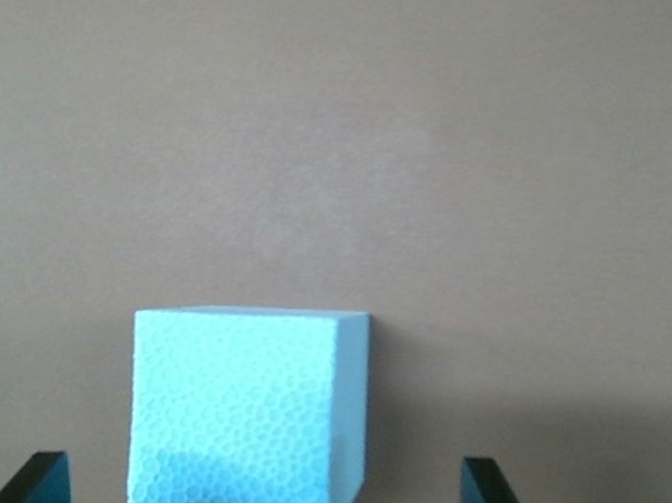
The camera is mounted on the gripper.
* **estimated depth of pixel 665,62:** 22.6 centimeters
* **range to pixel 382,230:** 24.1 centimeters
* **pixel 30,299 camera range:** 26.6 centimeters
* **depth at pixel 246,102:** 25.4 centimeters
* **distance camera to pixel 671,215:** 22.3 centimeters
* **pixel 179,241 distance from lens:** 25.5 centimeters
